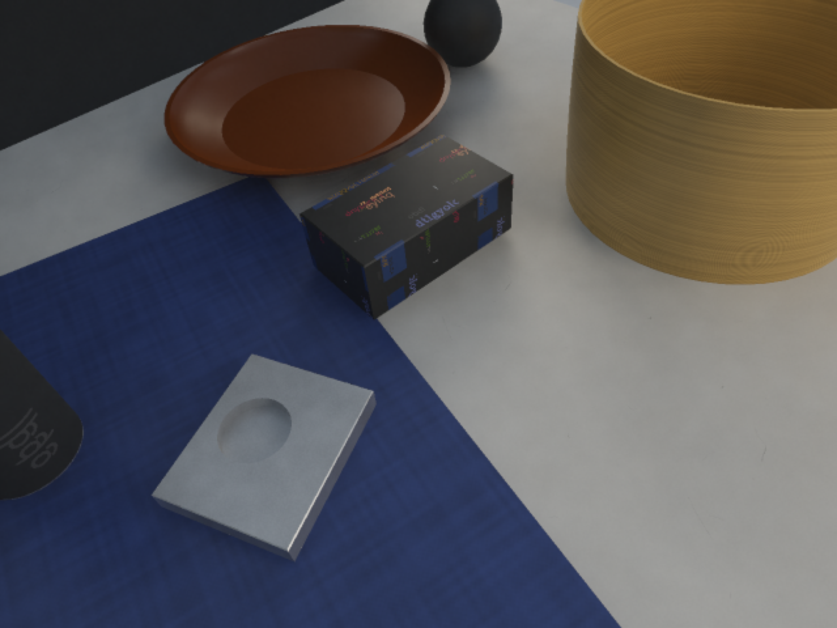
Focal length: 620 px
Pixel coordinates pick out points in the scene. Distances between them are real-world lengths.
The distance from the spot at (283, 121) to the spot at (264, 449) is 29.9 centimetres.
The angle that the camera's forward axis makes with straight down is 41 degrees.
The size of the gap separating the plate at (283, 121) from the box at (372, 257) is 3.3 centimetres.
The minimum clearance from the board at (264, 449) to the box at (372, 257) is 5.1 centimetres.
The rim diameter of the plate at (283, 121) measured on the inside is 21.5 centimetres.
